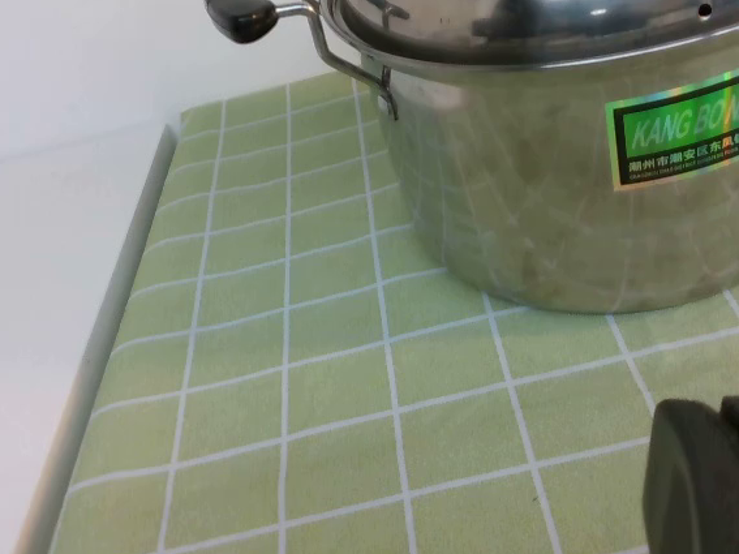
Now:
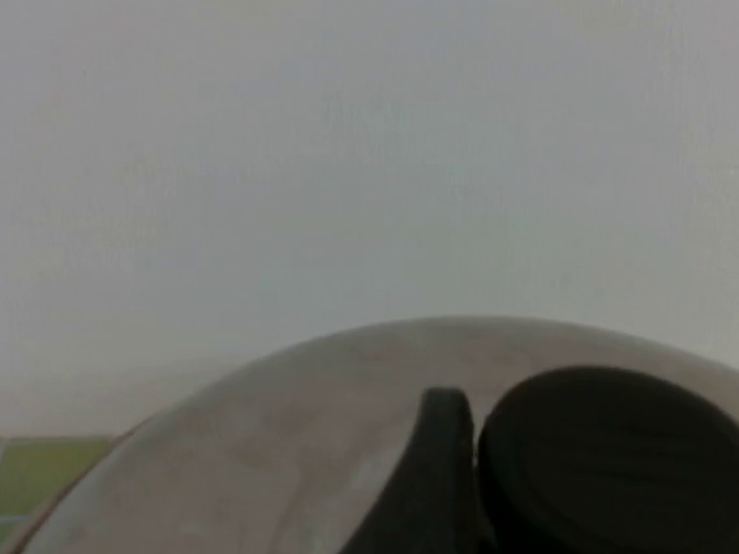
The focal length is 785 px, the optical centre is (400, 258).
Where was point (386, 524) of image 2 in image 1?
on the gripper
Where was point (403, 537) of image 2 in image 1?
on the gripper
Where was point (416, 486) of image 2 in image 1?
on the gripper
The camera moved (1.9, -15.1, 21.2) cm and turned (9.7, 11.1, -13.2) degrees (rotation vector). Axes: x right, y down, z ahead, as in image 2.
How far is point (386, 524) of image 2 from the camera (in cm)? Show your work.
Match in image 1: it moves with the camera, so can't triangulate
Depth by eye ≈ 7.7 cm
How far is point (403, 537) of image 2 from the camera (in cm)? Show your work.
Match in image 1: it moves with the camera, so can't triangulate
Depth by eye ≈ 7.4 cm
